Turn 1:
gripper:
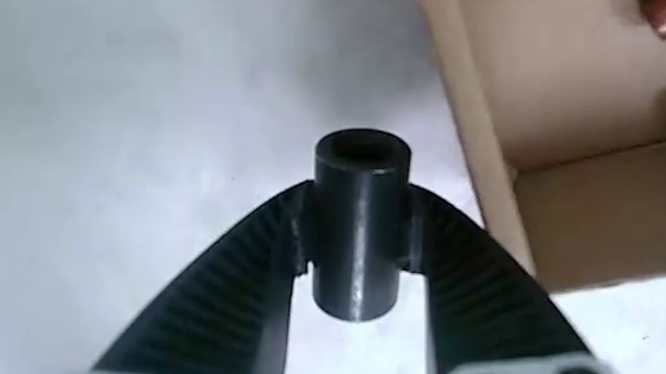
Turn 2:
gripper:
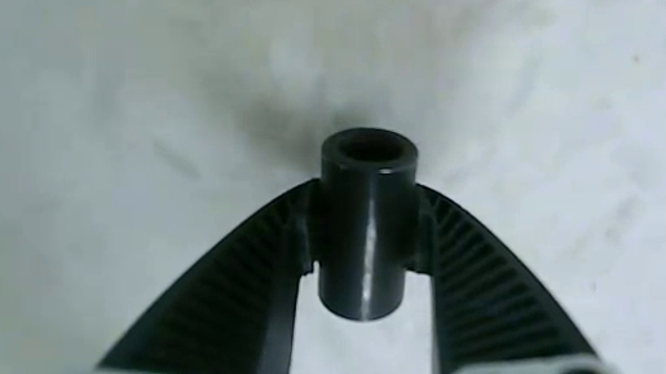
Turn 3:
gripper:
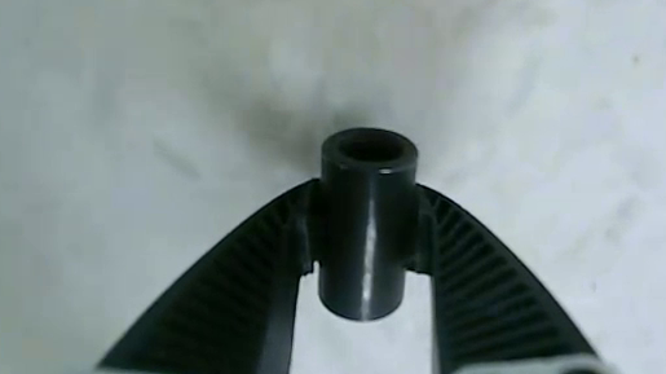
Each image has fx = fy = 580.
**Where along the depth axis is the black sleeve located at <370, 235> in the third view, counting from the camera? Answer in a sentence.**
The z-distance from the camera to the black sleeve located at <370, 235> in the third view is 11.6 cm.

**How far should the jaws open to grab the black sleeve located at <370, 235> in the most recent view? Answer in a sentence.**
The estimated width of the black sleeve located at <370, 235> in the most recent view is 2.1 cm.

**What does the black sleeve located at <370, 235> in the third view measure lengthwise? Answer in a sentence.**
Measured end to end, the black sleeve located at <370, 235> in the third view is approximately 4.0 cm.

